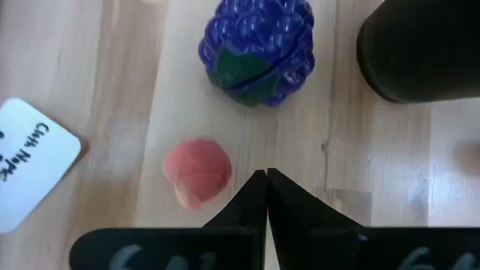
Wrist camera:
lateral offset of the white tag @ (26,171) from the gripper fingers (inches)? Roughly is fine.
left 4
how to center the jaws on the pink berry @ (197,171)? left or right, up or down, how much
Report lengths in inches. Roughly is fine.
left 1; up 0
